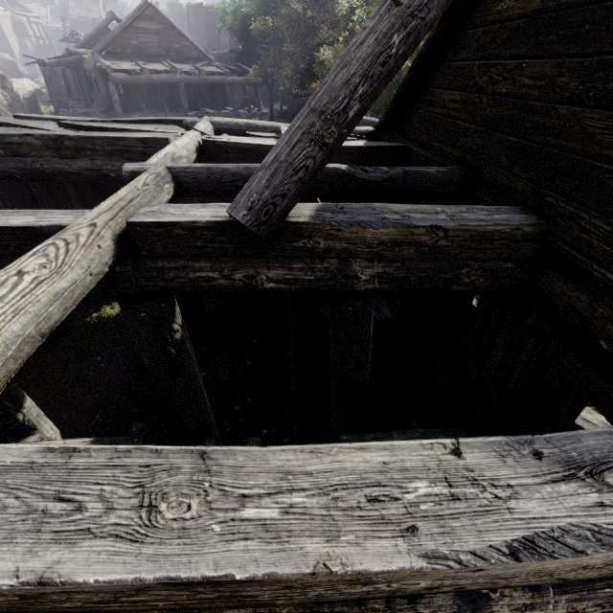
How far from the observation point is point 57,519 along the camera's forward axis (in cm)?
94

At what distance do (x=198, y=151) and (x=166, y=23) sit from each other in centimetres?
2465

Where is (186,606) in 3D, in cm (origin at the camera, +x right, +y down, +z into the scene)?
(-41, 104, 106)

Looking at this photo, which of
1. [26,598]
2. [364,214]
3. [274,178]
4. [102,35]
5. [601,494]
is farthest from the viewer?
[102,35]

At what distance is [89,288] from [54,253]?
0.33 metres

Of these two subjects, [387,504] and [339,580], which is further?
[387,504]

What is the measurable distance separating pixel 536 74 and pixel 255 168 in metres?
3.30

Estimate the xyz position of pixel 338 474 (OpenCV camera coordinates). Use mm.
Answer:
(118, 620, 1130)

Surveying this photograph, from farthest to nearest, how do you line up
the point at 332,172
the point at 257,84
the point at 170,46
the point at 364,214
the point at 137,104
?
the point at 257,84 → the point at 170,46 → the point at 137,104 → the point at 332,172 → the point at 364,214

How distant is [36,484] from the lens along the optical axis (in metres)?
1.01

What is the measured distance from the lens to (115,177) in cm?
607

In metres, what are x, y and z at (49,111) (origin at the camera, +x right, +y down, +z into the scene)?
(-24.32, -18.43, 28.98)

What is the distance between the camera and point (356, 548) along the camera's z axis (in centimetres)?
97

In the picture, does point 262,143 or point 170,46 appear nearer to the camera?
point 262,143

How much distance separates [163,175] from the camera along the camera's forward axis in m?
3.91

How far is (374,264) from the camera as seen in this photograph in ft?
10.2

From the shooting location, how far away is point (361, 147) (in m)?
6.11

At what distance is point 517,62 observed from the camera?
3.51 meters

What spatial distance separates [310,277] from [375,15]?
7.33ft

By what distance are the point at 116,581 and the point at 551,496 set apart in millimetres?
1454

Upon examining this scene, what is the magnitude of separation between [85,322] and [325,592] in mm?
10564

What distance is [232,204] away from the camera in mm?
2627

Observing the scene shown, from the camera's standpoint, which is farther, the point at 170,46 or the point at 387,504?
the point at 170,46
